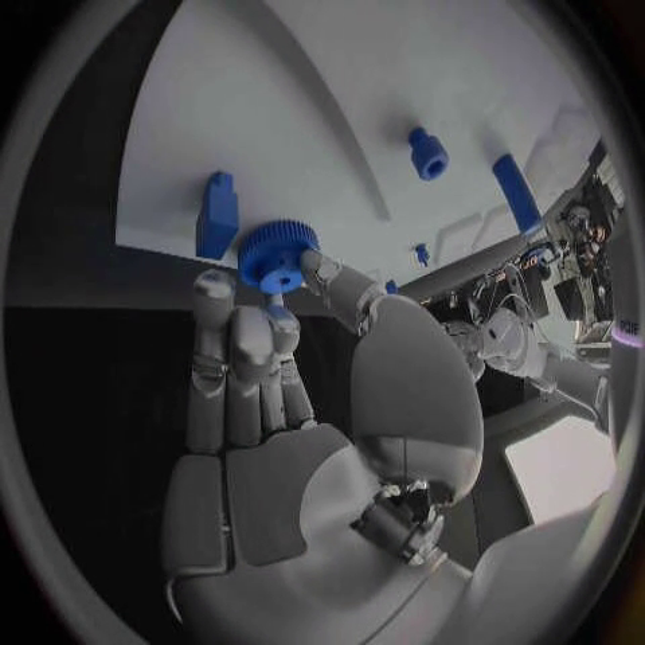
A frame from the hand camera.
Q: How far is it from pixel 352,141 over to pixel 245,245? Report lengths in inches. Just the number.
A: 3.2
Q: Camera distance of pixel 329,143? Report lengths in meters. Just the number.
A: 0.066
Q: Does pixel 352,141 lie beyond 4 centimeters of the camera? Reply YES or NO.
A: YES.
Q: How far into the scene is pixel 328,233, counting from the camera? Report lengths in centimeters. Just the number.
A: 13.2
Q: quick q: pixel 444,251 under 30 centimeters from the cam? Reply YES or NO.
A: YES.
